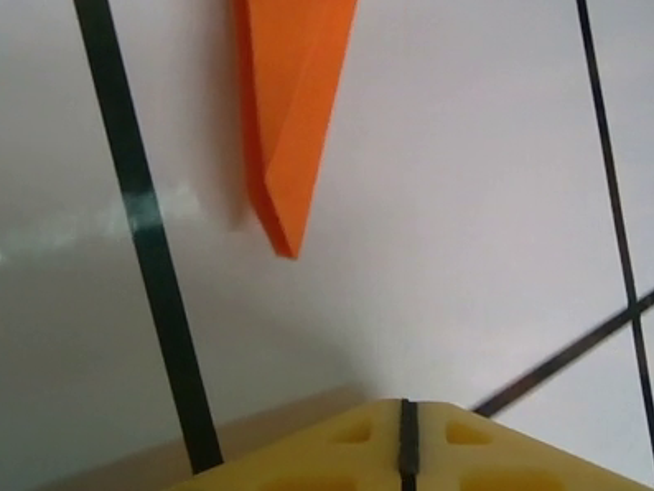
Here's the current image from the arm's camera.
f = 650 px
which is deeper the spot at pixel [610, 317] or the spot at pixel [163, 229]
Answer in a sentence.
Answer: The spot at pixel [610, 317] is further.
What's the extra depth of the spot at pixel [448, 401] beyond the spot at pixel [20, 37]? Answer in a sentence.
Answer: I'd say 3.7 cm.
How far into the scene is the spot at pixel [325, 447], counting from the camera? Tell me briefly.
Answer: Roughly 7.9 cm.
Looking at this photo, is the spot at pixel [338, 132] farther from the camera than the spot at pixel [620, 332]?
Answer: no
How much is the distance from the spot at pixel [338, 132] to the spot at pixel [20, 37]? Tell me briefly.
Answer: 4.2 cm
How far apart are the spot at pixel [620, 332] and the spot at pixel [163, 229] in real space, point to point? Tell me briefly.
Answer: About 10.3 cm.
